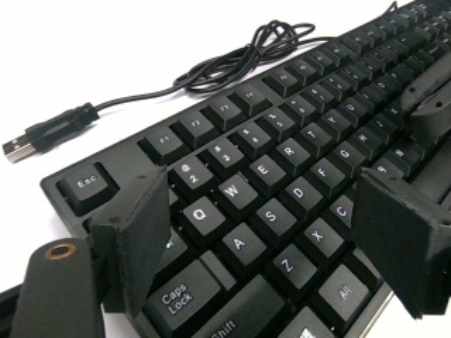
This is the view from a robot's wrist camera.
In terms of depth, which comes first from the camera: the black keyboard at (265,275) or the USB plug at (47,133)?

The black keyboard.

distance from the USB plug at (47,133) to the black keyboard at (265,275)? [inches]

4.9 inches.

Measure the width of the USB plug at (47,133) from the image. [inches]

0.5 inches.

